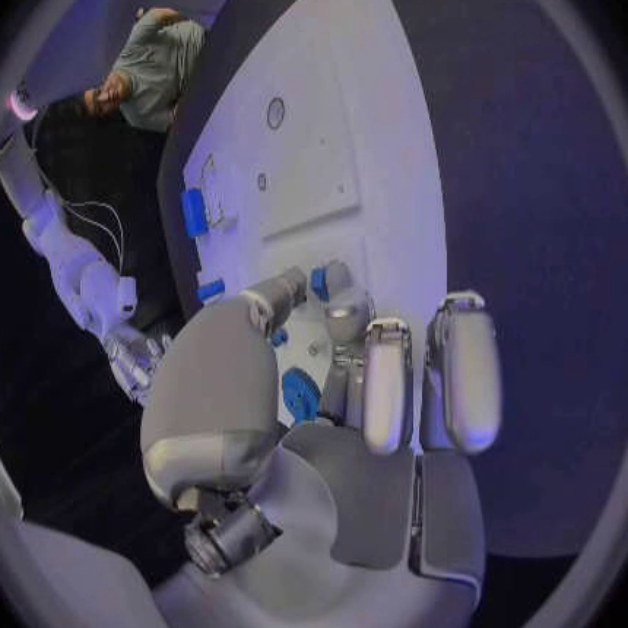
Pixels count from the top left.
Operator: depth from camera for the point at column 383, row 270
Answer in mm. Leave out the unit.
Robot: 126
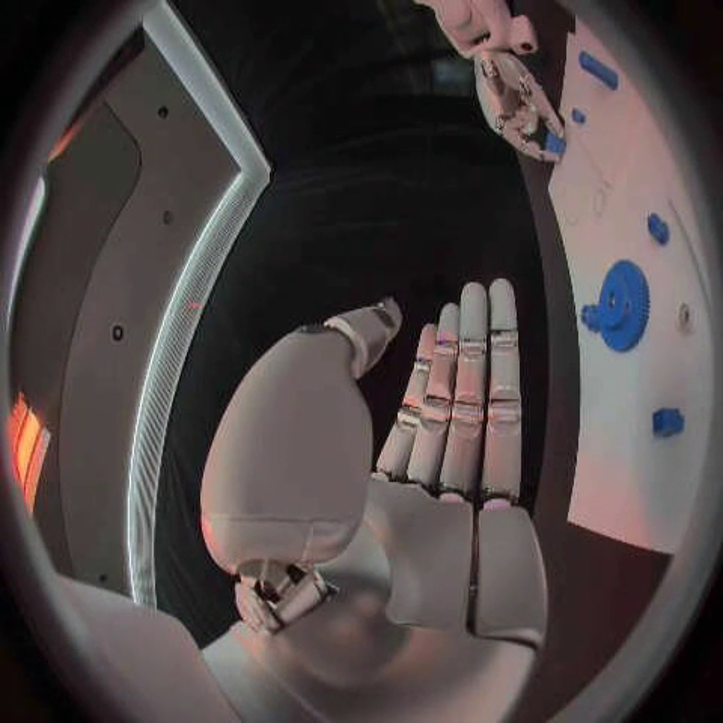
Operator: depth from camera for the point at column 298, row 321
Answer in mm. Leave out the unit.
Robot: 740
